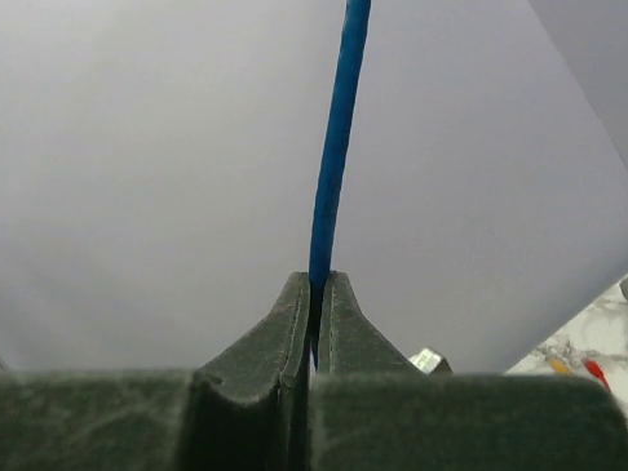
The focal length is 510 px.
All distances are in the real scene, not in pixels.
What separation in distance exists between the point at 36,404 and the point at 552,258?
96.6 centimetres

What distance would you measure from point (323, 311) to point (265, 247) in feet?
2.25

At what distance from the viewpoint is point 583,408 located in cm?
3.2

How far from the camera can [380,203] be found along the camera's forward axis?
82.8 cm

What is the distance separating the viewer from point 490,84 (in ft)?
2.81

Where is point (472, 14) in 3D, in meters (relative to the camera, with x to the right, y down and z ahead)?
(0.273, -0.382, 0.847)

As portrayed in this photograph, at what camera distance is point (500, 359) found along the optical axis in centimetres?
87.3

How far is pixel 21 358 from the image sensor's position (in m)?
0.75

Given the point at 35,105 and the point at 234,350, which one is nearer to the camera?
the point at 234,350

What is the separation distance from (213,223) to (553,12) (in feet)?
2.23

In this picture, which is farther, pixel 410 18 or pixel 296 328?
pixel 410 18

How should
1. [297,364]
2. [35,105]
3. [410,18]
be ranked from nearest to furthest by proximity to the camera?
[297,364] < [35,105] < [410,18]

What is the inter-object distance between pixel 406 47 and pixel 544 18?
0.27 m

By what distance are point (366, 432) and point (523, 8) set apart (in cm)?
100.3

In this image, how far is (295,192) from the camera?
31.53 inches

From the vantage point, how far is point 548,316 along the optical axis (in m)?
0.89

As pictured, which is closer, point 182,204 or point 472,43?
point 182,204

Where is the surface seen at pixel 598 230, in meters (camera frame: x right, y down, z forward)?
(0.528, -0.009, 0.907)

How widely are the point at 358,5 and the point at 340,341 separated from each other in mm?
78

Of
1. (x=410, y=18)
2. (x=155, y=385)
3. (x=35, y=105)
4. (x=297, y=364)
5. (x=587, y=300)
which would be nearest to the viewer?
(x=155, y=385)

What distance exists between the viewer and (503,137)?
86.6 cm

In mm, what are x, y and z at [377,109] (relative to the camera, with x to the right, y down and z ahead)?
(105, -207, 821)

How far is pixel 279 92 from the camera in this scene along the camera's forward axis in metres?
0.79
